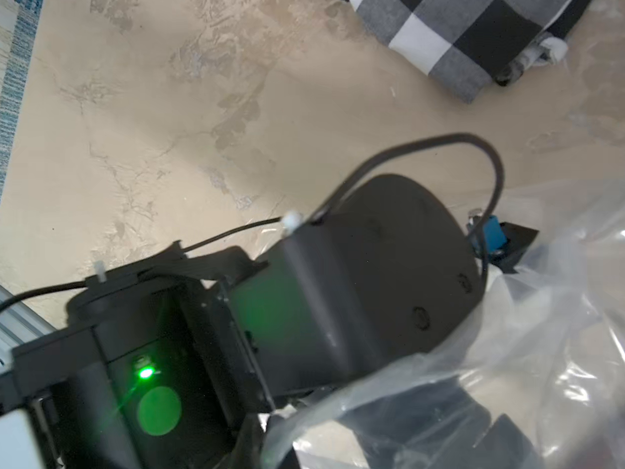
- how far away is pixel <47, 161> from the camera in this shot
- Roughly 39.7 cm.
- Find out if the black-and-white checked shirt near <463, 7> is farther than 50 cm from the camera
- No.
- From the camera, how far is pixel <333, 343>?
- Maybe 9.3 cm.
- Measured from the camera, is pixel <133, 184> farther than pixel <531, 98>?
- Yes.
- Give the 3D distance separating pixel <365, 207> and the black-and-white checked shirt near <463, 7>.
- I get 23.7 cm.
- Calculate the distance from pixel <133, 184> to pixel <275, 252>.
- Straight line: 33.4 cm.
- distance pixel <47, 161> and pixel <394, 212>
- Close to 47.8 cm.
